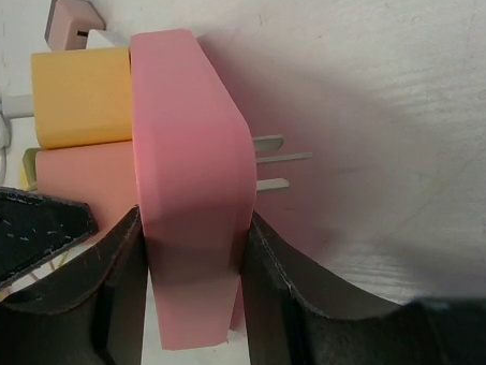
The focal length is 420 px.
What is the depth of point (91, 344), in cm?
6.9
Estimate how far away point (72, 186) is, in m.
0.171
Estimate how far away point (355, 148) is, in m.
0.151
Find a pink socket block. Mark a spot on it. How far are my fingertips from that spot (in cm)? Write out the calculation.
Where the fingertips would meet: pixel (196, 218), depth: about 14.9 cm
Pink socket block: pixel (195, 166), depth: about 10.7 cm
Ahead = object depth - fingertip depth = 10.7 - 14.9 = -4.2 cm
Right of the fingertips: about 0.0 cm
Down from the fingertips: about -1.8 cm
Straight-line distance = sqrt(ahead^2 + right^2 + down^2) = sqrt((-4.2)^2 + 0.0^2 + (-1.8)^2) = 4.6 cm
